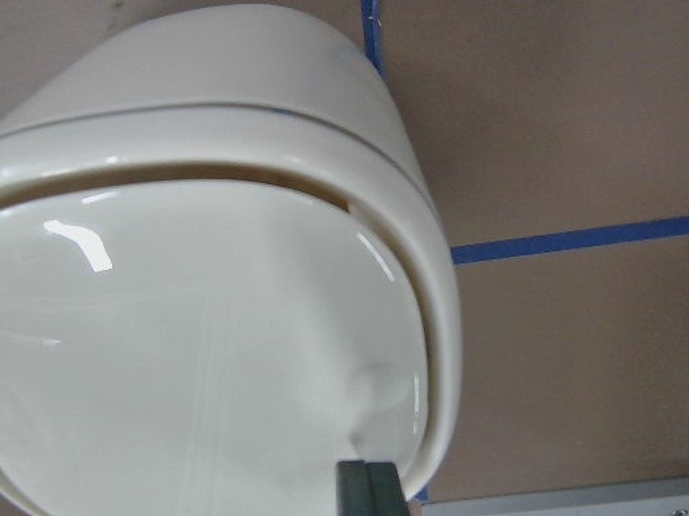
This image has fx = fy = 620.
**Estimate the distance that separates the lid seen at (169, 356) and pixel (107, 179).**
4.3 cm.

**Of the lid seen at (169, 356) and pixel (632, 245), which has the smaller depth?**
The lid seen at (169, 356).

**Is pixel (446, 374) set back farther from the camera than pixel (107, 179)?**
Yes.

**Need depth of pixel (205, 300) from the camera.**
12.8 cm.

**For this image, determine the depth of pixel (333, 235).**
12.1 cm.

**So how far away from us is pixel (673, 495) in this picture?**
38.3 cm.

